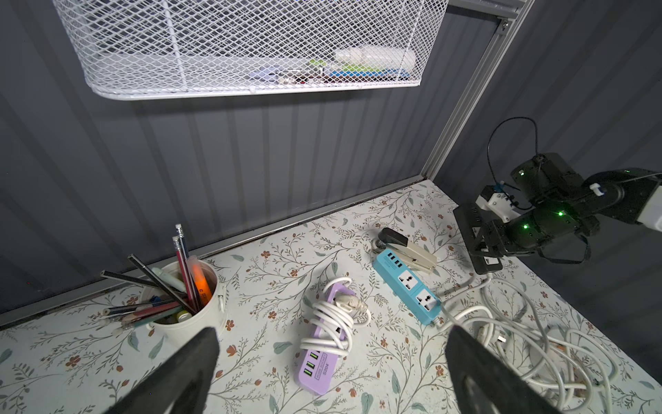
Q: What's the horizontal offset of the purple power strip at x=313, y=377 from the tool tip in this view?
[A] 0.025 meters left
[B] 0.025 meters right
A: [A]
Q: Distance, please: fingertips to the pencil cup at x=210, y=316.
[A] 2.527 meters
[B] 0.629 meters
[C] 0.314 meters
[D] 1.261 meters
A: [C]
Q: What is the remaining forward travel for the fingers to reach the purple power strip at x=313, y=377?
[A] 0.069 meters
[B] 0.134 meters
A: [B]
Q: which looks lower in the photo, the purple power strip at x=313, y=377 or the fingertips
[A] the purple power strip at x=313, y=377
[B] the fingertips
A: [A]
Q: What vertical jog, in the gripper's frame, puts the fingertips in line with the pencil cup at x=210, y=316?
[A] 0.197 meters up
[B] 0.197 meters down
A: [B]
